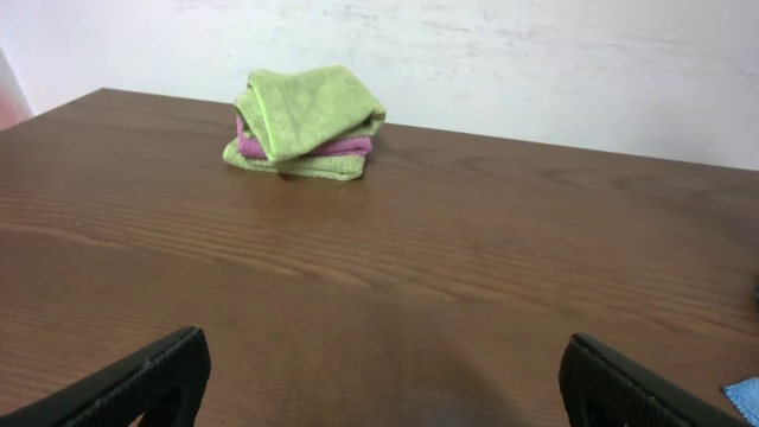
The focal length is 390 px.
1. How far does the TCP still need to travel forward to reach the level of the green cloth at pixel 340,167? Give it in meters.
around 0.366 m
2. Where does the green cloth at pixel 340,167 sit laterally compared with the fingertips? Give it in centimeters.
left by 5.0 cm
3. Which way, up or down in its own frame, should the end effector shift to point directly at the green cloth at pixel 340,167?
down
